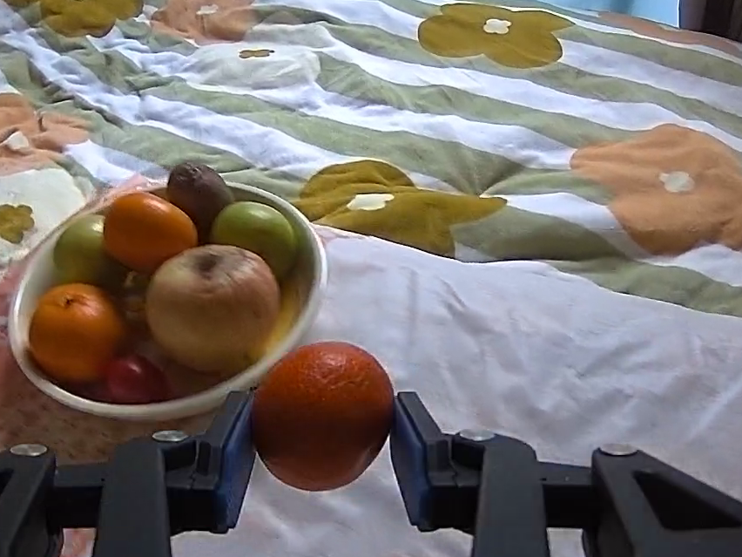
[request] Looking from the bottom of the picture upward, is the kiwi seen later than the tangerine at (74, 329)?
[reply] Yes.
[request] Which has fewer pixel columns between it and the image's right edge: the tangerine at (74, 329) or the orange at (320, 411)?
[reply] The orange.
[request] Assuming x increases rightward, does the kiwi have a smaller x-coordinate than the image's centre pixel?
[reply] Yes.
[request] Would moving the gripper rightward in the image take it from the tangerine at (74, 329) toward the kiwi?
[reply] Yes.
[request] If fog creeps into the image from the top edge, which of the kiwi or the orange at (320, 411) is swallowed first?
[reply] The kiwi.
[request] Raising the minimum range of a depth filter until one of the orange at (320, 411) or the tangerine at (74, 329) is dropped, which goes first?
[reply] The orange.
